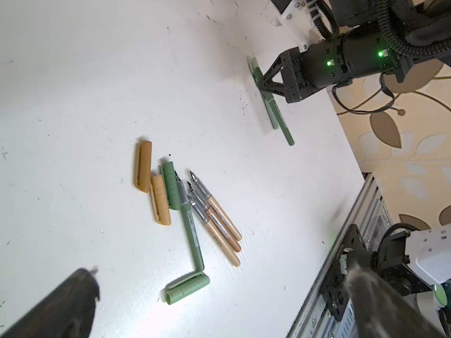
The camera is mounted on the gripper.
Prompt: The pale mint cap near (187, 289), left of the hand or right of it?
Response: Left for the pale mint cap near (187, 289).

Prompt: teleop check: sideways distance from claw to the dark green cap near (170, 186)? Round it.
Response: Should be 6 cm left.

Prompt: Would the hand remain short of the dark green cap near (170, 186) following a 45 cm forward move along its axis? Write 1 for yes and 0 for no.
Response: 0

